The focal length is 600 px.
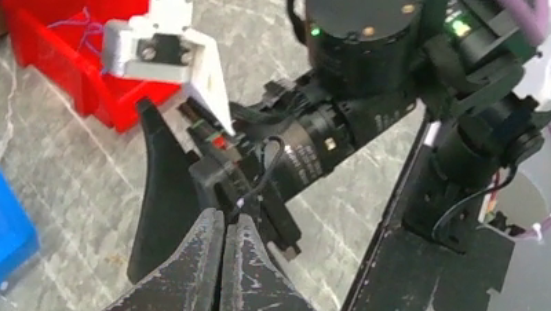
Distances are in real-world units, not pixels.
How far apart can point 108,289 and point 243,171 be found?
0.832ft

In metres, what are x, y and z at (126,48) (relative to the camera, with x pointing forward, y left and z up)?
(0.285, 0.073, 0.052)

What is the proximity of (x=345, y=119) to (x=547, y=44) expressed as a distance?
25.4cm

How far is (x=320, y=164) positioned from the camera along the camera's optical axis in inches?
13.22

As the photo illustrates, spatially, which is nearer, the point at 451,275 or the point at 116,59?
the point at 116,59

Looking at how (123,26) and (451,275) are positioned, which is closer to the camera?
(123,26)

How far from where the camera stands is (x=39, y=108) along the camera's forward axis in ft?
1.919

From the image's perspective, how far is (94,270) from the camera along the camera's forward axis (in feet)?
1.644

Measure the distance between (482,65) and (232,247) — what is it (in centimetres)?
26.6

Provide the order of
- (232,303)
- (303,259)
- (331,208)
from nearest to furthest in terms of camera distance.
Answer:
1. (232,303)
2. (303,259)
3. (331,208)

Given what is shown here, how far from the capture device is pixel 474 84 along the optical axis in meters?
0.338

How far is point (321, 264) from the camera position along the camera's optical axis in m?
0.554

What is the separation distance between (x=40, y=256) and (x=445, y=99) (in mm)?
353

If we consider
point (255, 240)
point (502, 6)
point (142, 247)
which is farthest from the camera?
point (142, 247)

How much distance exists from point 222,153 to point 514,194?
47.0 centimetres

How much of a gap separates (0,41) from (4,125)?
11.4 centimetres

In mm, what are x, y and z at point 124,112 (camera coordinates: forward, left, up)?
(556, 142, 41)

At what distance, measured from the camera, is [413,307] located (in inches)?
21.53

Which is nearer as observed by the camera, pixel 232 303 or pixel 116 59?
pixel 232 303

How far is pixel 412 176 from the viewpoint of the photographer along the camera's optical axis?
63.9 cm

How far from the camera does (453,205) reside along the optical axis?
0.610 meters

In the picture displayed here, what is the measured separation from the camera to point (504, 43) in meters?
0.334

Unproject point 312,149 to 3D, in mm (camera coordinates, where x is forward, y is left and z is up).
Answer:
(330, -20, 3)
